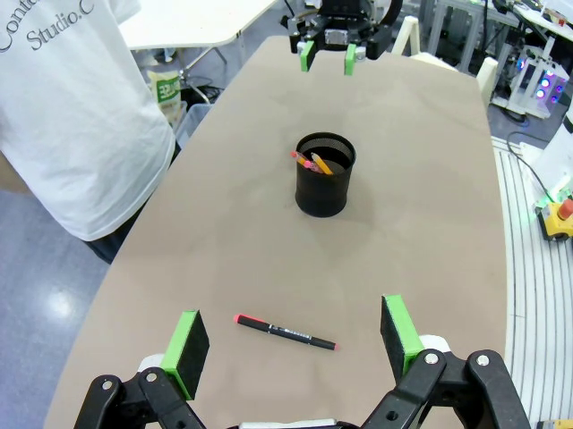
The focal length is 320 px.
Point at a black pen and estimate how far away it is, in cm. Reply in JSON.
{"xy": [242, 319], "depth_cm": 40.4}
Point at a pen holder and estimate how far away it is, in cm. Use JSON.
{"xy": [320, 192], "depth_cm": 44.9}
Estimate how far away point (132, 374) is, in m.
0.369
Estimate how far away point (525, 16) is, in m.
1.465
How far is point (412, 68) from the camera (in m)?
0.737
